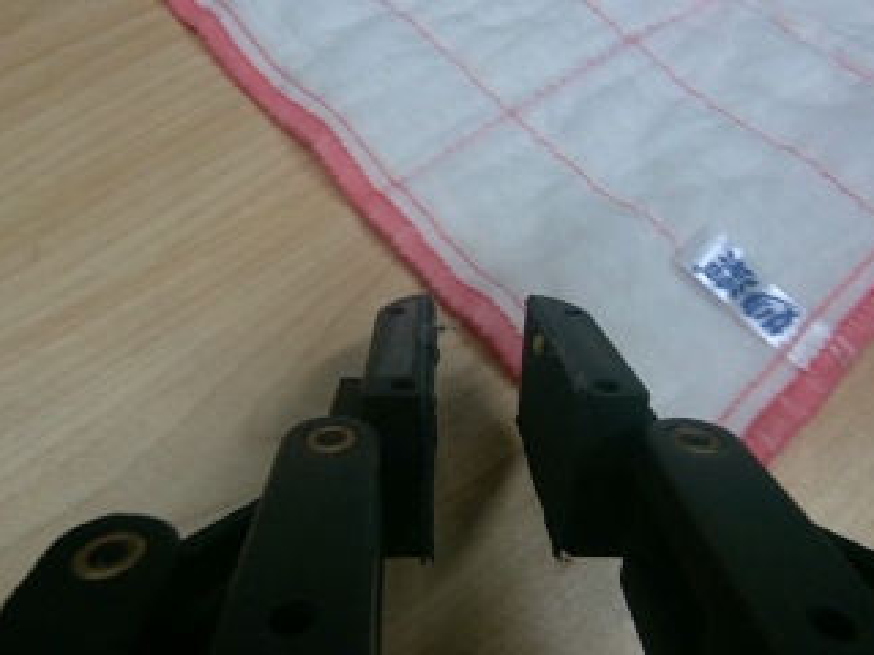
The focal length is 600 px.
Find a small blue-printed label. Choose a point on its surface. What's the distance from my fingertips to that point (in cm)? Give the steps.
Where the fingertips would meet: at (474, 367), depth ~ 11.4 cm
Small blue-printed label: at (749, 290), depth ~ 13.3 cm
Ahead = object depth - fingertip depth = 13.3 - 11.4 = 1.9 cm
Right of the fingertips ~ 6.4 cm
Down from the fingertips ~ -1.6 cm
Straight-line distance = sqrt(ahead**2 + right**2 + down**2) = sqrt(1.9**2 + 6.4**2 + (-1.6)**2) = 6.9 cm
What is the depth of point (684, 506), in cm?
6.0
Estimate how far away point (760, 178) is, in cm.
14.9
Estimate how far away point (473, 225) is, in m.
0.136
